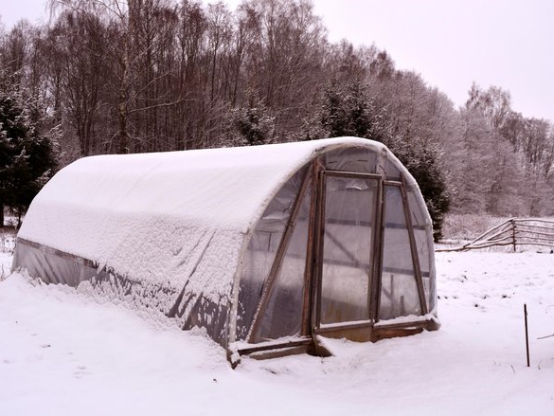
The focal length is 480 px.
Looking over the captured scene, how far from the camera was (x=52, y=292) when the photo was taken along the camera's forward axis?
8620 millimetres

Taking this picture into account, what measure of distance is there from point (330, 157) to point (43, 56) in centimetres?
3402

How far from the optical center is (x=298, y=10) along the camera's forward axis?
110ft

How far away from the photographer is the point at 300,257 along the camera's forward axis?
6496 millimetres

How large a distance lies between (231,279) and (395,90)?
37.1 meters

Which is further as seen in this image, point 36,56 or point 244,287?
point 36,56

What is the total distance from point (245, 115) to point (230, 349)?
16443mm

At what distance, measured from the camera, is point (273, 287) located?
614cm

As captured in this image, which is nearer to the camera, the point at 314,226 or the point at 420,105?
the point at 314,226

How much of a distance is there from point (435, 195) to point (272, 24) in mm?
18129

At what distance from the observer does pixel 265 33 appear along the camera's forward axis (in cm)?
3409

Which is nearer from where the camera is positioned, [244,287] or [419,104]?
[244,287]

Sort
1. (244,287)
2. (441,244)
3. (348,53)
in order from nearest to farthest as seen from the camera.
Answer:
(244,287), (441,244), (348,53)

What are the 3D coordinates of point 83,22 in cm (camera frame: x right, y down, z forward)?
(-985, -946, 2423)

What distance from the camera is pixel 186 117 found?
2806cm

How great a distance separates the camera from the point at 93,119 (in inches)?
1211

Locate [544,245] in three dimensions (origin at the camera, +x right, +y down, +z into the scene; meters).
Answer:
(9.76, 1.39, 17.87)

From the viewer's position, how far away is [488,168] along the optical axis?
46.5 metres

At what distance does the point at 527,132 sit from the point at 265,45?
150ft

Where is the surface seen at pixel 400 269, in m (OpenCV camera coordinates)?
(1.97, 0.99, 7.76)

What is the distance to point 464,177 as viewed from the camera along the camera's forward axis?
138ft

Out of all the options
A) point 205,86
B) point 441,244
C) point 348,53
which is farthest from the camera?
point 348,53

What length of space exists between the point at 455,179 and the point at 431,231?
33.4m
